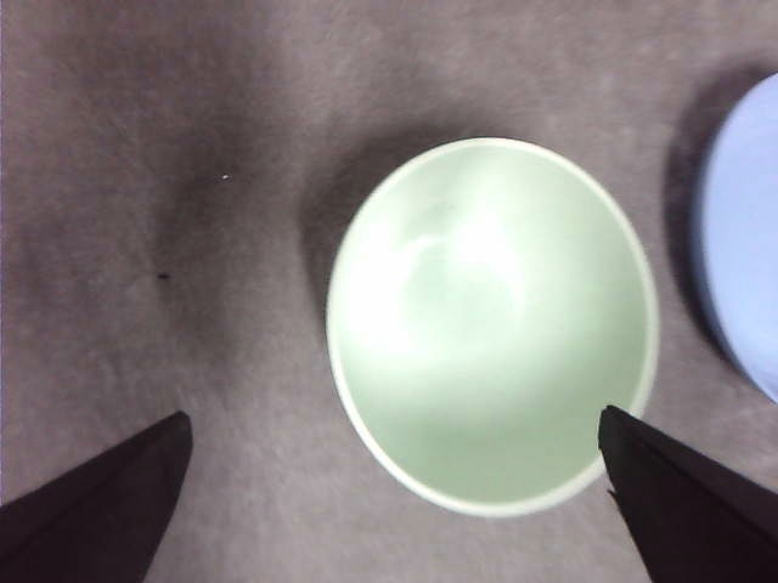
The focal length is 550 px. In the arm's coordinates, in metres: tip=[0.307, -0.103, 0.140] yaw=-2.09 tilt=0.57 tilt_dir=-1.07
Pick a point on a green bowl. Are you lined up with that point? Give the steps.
Green bowl: pixel (492, 316)
Going straight down, the gripper lands at: (338, 403)
Error right in the image ≈ 0.085 m
Error up in the image ≈ 0.035 m
Image right, in the arm's axes = (cos(yaw), sin(yaw)) = (cos(-2.09), sin(-2.09)) = (-0.496, -0.868)
Image up, in the arm's axes = (-sin(yaw), cos(yaw)) = (0.868, -0.496)
Move = error right · image right + error up · image up = 0.085 · (-0.496, -0.868) + 0.035 · (0.868, -0.496) = (-0.012, -0.091) m
Goal = tip + move = (0.307, -0.103) + (-0.012, -0.091) = (0.295, -0.194) m
Distance to move = √((-0.012)² + (-0.091)²) = 0.092 m
Lined up (within 0.02 m)? 0.092 ≥ 0.02, so no
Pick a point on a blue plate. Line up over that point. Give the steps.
Blue plate: pixel (736, 213)
Going straight down, the gripper lands at: (338, 403)
Error right in the image ≈ 0.238 m
Error up in the image ≈ 0.096 m
Image right, in the arm's axes = (cos(yaw), sin(yaw)) = (cos(-2.09), sin(-2.09)) = (-0.496, -0.868)
Image up, in the arm's axes = (-sin(yaw), cos(yaw)) = (0.868, -0.496)
Move = error right · image right + error up · image up = 0.238 · (-0.496, -0.868) + 0.096 · (0.868, -0.496) = (-0.035, -0.254) m
Goal = tip + move = (0.307, -0.103) + (-0.035, -0.254) = (0.272, -0.357) m
Distance to move = √((-0.035)² + (-0.254)²) = 0.256 m
Lined up before the move (within 0.02 m)? 0.256 ≥ 0.02, so no
